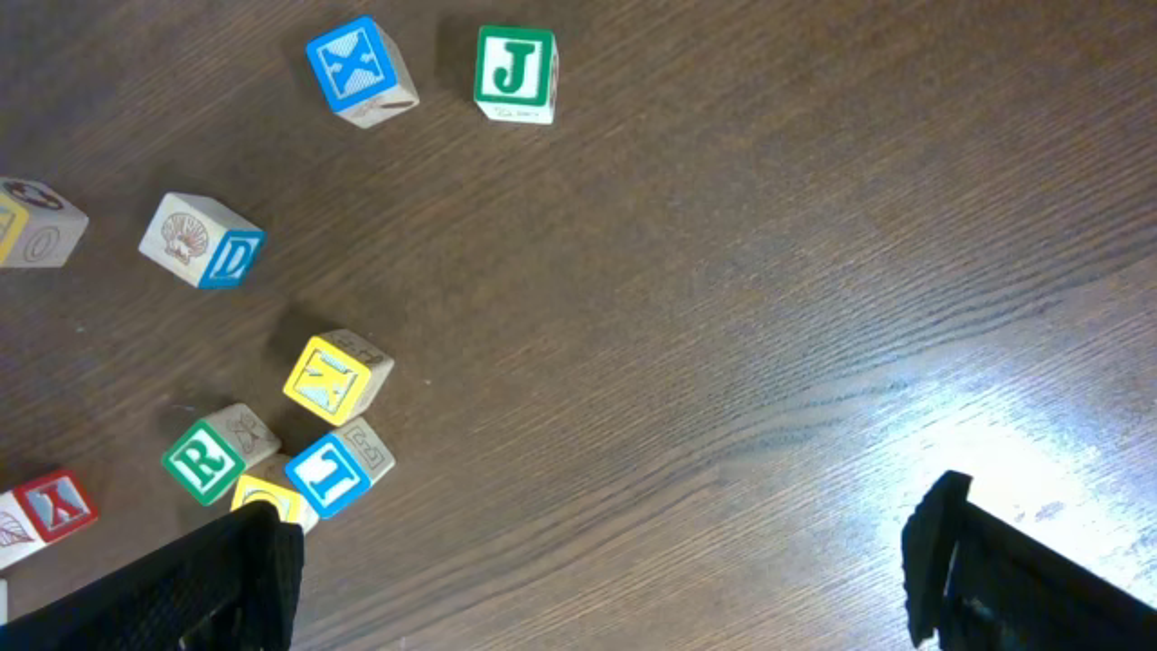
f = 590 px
[request] When handing tools across in bottom-to-top image order, which of the yellow block @ (328,380) or the wooden letter block @ (42,219) passes over last?
[reply] the wooden letter block
[request] If x were measured rightward from the left edge, which of the yellow block @ (328,380) and the image centre would have the higher x, the centre or the object?
[reply] the centre
[request] If a crop box centered on the wooden letter block @ (42,219) were slid until it was centered on the yellow block @ (328,380), would it slide left or right?
[reply] right
